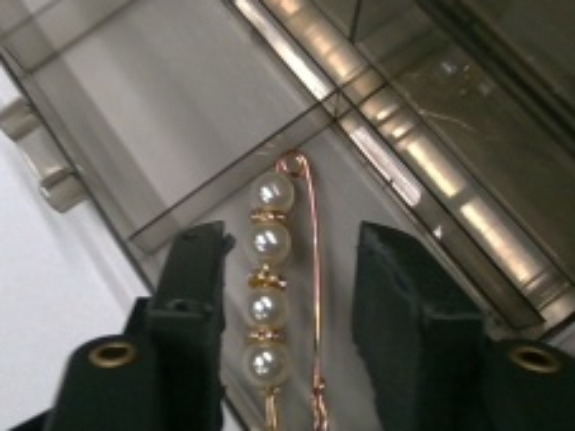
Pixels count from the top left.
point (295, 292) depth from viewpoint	5.7 inches
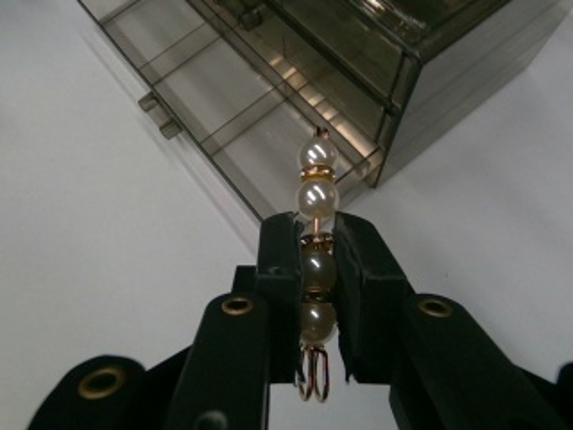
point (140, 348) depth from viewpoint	8.0 inches
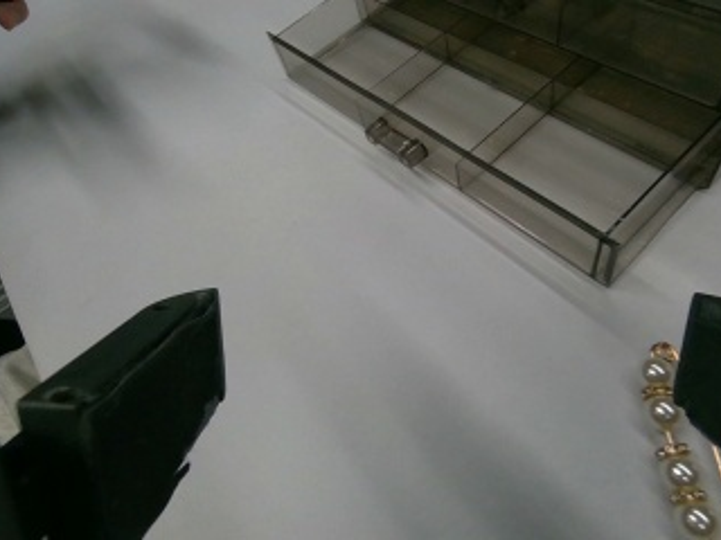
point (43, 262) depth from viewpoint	10.8 inches
